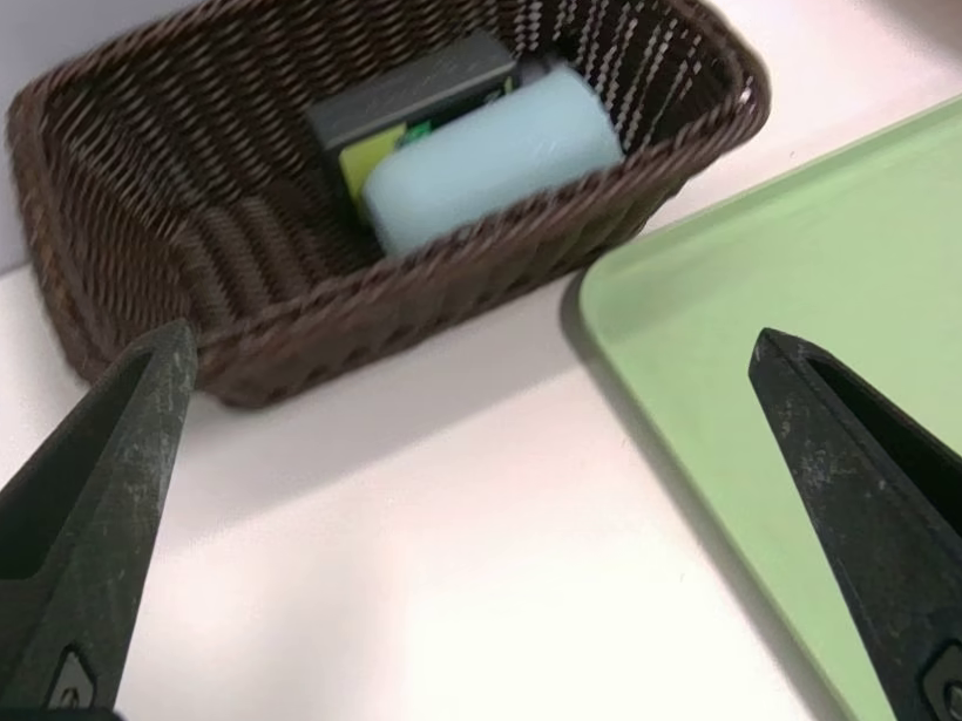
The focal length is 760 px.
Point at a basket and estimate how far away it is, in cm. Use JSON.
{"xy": [175, 201], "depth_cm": 41.9}
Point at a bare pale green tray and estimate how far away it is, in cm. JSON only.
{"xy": [953, 251], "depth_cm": 35.6}
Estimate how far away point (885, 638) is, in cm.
9.0
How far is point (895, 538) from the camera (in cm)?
8.6
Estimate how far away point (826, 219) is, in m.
0.38
